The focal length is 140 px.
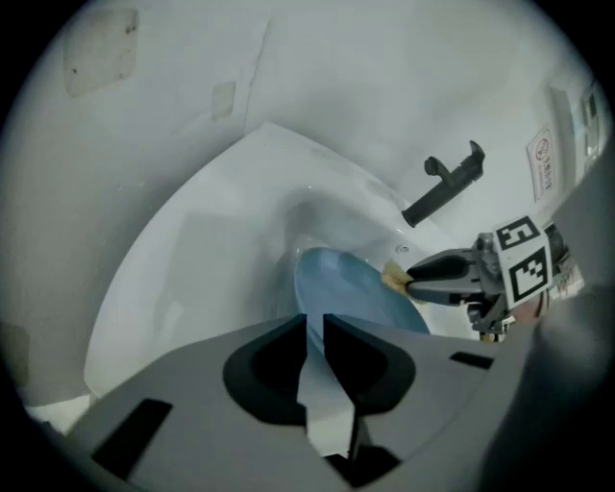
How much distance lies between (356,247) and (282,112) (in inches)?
11.93

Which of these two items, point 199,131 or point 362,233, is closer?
point 199,131

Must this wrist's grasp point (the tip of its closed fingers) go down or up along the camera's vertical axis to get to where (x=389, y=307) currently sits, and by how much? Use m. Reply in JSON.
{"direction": "down", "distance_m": 0.034}

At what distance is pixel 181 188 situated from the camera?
10.4 centimetres

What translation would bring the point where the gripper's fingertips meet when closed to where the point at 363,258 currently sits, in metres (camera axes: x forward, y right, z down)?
(0.188, 0.109, -0.025)

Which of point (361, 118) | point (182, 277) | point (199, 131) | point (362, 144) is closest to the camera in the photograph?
point (182, 277)

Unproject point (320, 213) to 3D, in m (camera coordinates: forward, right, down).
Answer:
(0.235, 0.019, -0.053)

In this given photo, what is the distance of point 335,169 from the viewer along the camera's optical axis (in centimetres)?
23.9

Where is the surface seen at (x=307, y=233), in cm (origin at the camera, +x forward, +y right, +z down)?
(25.9, -0.2, -2.1)

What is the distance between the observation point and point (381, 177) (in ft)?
0.96

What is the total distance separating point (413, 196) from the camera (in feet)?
1.01

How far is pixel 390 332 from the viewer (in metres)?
0.07

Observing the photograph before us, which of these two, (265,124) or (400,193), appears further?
(400,193)

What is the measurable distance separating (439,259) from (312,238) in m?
0.22

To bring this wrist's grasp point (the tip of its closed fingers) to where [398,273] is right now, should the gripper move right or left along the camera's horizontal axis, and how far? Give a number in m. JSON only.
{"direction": "right", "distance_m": 0.127}

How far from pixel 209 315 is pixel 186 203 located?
0.10 meters

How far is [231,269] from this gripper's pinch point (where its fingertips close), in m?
0.08

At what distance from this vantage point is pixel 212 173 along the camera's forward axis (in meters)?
0.13

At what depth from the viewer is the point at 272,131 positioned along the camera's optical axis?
0.21 m

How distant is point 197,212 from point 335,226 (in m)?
0.20

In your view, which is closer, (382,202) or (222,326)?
(222,326)

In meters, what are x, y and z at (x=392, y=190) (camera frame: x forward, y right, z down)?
(0.298, 0.194, -0.128)

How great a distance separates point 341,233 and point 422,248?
0.19m

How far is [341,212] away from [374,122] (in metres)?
0.19

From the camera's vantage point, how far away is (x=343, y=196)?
22.1cm

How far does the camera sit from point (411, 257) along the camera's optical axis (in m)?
0.28

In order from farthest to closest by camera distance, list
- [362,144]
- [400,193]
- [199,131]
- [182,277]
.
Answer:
[400,193] > [362,144] > [199,131] > [182,277]
